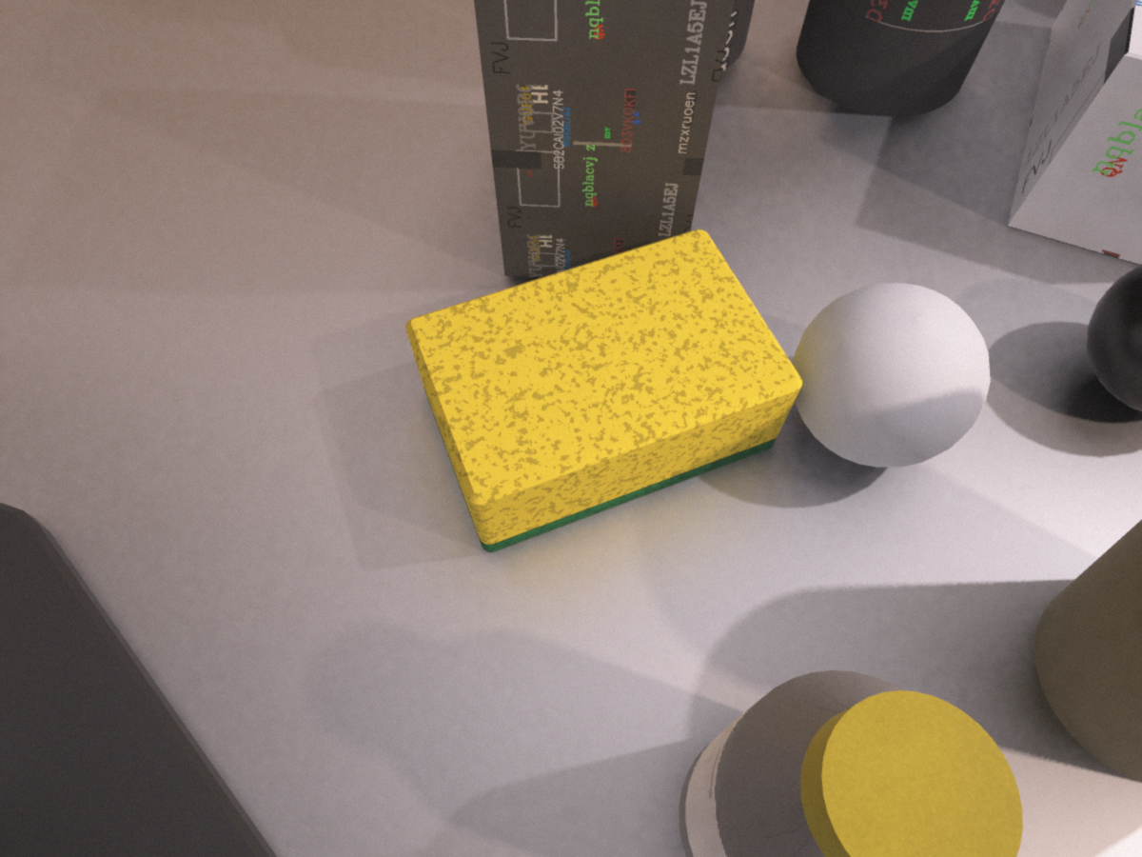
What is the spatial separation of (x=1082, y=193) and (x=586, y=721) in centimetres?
25.7

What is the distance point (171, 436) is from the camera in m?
0.265

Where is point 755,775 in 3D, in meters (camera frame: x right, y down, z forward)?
(0.034, 0.063, 0.143)

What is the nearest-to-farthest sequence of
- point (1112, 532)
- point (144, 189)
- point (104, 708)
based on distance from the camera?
1. point (104, 708)
2. point (1112, 532)
3. point (144, 189)

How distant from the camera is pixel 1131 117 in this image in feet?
0.850

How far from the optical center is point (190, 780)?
20.5cm

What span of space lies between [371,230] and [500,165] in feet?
0.269

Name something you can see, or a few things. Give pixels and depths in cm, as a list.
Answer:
- sponge (600, 385): 22.8 cm

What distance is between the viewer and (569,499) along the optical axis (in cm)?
23.2

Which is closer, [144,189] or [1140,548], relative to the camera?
[1140,548]

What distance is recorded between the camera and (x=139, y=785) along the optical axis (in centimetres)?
20.4

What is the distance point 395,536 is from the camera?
0.248 meters

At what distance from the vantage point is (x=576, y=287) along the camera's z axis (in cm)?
24.6

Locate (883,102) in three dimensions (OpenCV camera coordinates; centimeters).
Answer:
(13.4, -13.9, 33.6)

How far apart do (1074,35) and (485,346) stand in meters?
0.280

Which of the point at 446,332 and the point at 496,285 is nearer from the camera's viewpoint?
the point at 446,332

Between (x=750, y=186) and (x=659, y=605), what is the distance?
0.180 m

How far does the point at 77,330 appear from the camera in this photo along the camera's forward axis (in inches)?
11.28
